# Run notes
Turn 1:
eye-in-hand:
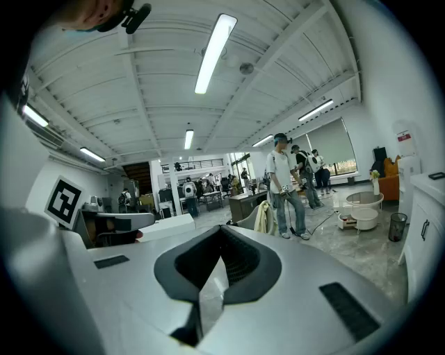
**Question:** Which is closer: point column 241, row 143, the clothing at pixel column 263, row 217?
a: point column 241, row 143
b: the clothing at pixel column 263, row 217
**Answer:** b

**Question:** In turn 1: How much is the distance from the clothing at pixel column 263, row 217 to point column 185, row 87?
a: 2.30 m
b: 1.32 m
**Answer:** a

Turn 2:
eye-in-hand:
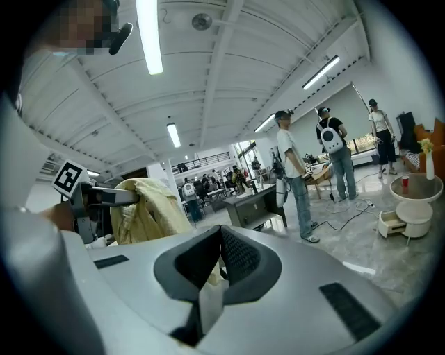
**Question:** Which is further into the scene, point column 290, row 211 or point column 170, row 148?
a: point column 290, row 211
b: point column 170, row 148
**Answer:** b

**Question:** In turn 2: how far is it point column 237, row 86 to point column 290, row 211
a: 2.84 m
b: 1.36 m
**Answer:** a

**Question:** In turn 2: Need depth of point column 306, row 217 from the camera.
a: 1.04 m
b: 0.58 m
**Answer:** a

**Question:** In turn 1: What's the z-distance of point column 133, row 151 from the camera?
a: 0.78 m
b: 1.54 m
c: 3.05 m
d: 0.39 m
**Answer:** c

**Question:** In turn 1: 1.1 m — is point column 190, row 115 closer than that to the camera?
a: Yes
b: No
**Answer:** b

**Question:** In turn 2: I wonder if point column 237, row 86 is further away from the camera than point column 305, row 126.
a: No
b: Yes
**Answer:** a

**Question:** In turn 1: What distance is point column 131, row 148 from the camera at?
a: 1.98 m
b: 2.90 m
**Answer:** b

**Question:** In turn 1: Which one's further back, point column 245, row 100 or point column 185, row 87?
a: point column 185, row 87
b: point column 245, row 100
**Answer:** b

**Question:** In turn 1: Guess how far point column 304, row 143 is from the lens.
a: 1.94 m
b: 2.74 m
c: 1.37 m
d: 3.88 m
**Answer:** d

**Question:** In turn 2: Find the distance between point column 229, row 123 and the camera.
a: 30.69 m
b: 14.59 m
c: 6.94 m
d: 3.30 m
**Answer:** d

